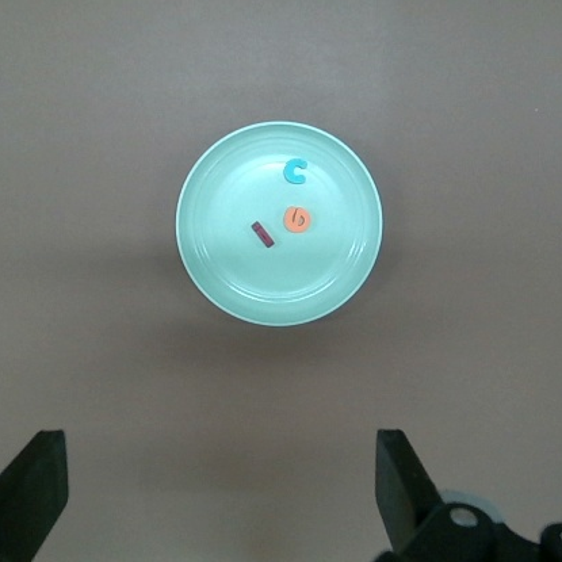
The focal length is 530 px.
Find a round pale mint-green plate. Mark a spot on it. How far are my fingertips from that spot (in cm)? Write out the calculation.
Where the fingertips would meet: pixel (223, 441), depth ~ 16.4 cm
Round pale mint-green plate: pixel (289, 283), depth ~ 53.0 cm
Forward = object depth - fingertip depth = 53.0 - 16.4 = 36.6 cm
Right of the fingertips ~ 4.4 cm
Down from the fingertips ~ -2.1 cm
Distance = sqrt(forward**2 + right**2 + down**2) = sqrt(36.6**2 + 4.4**2 + (-2.1)**2) = 36.9 cm
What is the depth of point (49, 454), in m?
0.136
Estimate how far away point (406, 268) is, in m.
0.534
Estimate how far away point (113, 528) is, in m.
0.581
